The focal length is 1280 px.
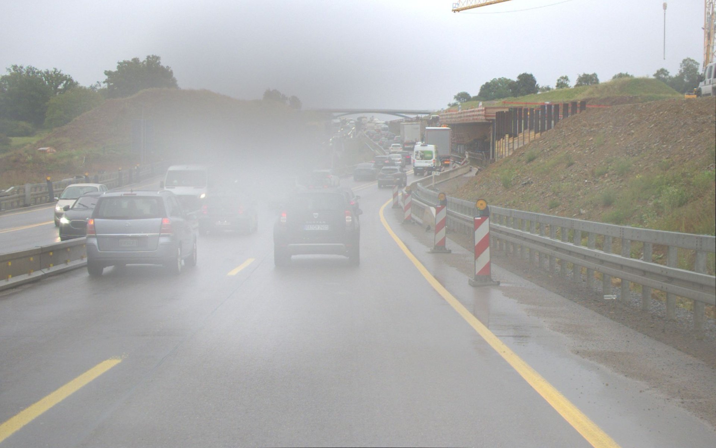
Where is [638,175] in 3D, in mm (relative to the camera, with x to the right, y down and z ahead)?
(10340, -1601, 46646)

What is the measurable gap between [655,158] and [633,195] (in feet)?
27.7

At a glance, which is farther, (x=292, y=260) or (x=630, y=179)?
(x=630, y=179)

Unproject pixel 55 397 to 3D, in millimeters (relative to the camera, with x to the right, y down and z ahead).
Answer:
(-2311, 1358, 9822)

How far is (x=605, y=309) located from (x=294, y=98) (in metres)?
9.79

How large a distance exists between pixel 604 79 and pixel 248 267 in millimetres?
8443

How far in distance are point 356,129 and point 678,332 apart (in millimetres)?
11572

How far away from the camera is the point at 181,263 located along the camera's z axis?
2339 centimetres

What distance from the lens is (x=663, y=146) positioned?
162 feet

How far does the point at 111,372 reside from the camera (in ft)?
36.7

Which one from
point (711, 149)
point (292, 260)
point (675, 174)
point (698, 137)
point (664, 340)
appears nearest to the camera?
point (664, 340)

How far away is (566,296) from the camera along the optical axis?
21799 mm

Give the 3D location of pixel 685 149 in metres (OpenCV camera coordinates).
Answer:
(11.73, -2.45, 45.42)

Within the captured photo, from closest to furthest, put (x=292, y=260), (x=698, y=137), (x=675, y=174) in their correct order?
(x=292, y=260)
(x=675, y=174)
(x=698, y=137)

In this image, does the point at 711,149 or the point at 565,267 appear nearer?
the point at 565,267

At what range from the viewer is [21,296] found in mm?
20978

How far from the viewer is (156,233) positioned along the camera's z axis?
2315cm

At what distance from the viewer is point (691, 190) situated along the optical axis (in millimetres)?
35831

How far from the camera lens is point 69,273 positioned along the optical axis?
23.0 meters

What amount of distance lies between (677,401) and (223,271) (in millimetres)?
16638

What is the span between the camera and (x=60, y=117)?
74.7 feet

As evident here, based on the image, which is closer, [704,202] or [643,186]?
[704,202]

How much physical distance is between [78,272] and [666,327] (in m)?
11.1
